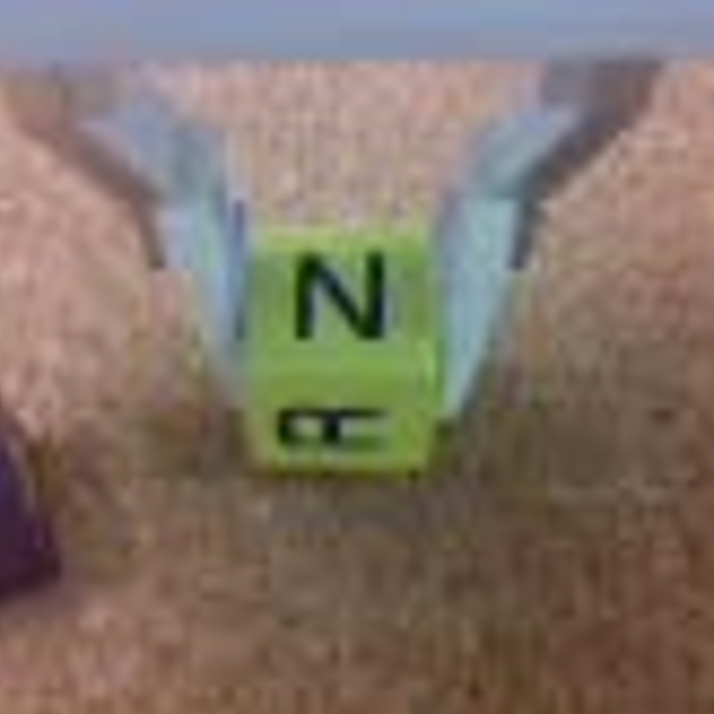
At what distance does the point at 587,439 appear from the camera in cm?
19.4

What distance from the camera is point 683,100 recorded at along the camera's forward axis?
0.251 meters

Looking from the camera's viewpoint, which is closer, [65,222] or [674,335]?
[674,335]

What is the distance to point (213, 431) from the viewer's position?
200 mm

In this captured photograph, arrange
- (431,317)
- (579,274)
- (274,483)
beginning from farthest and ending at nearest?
(579,274)
(274,483)
(431,317)

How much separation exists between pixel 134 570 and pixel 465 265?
0.293ft

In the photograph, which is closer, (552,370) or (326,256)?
(326,256)

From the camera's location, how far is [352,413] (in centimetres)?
17.8

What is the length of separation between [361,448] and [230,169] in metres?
0.096

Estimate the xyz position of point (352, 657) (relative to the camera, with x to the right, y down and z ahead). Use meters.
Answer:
(-0.001, 0.056, 0.171)

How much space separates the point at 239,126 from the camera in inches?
10.02

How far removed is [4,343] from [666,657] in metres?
0.158

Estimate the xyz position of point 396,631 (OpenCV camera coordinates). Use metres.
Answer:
(0.007, 0.052, 0.173)

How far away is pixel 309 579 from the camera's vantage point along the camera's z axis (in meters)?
0.180

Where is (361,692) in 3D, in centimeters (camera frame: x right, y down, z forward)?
(0.1, 6.1, 16.7)

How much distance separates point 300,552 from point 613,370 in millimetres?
80

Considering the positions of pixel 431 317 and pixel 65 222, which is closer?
pixel 431 317

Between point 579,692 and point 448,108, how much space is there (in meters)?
0.158

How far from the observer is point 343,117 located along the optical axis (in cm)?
25.5

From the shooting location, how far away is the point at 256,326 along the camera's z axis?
172mm

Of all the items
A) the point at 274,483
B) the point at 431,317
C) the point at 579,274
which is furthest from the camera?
the point at 579,274

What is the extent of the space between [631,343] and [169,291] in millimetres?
109

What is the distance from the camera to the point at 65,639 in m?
0.176
